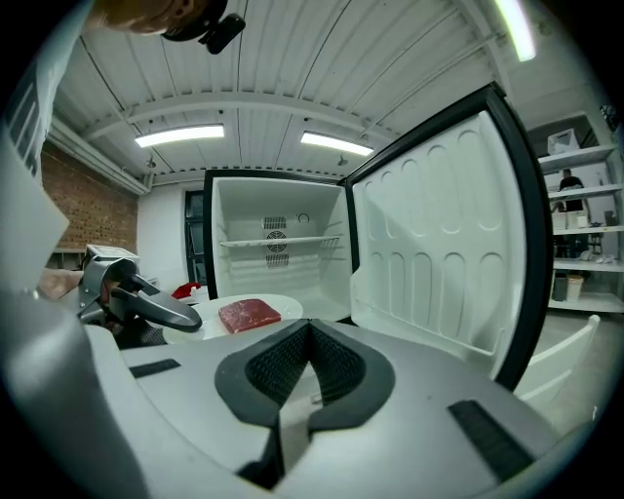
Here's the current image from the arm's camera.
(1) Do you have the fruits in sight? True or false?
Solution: false
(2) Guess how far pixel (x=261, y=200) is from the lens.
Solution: 46.2 cm
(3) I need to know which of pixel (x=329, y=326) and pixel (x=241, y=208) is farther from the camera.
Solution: pixel (x=241, y=208)
